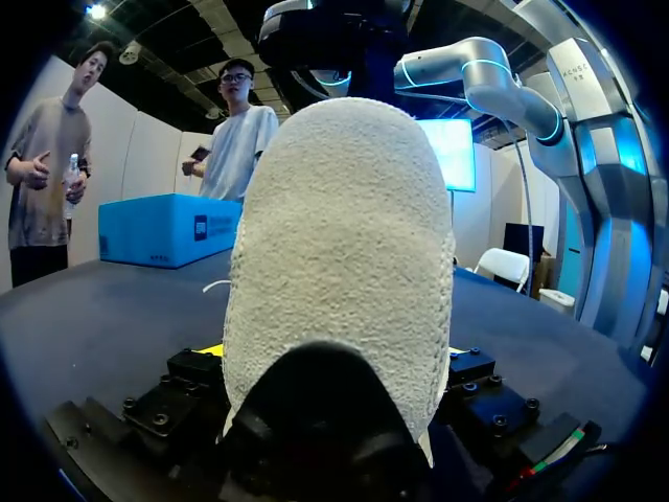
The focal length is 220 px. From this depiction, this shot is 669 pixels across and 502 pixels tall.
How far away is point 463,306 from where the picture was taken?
25.2 cm

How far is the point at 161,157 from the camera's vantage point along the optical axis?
160.7 centimetres

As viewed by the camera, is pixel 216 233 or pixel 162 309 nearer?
pixel 162 309

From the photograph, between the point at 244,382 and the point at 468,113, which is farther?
the point at 468,113

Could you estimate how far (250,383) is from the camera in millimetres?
47

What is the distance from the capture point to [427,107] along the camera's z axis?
2.999 m

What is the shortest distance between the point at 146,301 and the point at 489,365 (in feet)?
1.017

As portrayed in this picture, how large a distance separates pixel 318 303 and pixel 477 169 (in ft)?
8.720

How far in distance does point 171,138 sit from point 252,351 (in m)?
2.724

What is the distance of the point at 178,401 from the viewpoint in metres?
0.043

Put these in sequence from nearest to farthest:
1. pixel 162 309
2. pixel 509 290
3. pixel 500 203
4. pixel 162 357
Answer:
pixel 162 357
pixel 162 309
pixel 509 290
pixel 500 203

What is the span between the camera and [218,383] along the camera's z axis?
0.197 ft

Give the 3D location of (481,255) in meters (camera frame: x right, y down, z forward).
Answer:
(1.683, -0.004, 2.095)

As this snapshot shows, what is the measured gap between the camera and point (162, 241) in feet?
1.074

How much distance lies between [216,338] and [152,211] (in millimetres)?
335

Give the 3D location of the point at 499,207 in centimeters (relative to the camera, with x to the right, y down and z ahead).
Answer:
(195.7, -57.0, 201.3)

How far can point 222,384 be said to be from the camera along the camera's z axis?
0.061 m

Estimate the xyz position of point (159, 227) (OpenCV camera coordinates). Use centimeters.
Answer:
(-32.8, -5.4, 32.2)

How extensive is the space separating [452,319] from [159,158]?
258.0 centimetres

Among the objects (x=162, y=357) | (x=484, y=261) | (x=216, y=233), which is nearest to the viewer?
(x=162, y=357)

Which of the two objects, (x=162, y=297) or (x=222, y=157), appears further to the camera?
(x=222, y=157)

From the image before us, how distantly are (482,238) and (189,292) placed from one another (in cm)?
262.2

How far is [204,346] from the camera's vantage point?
14.1 cm
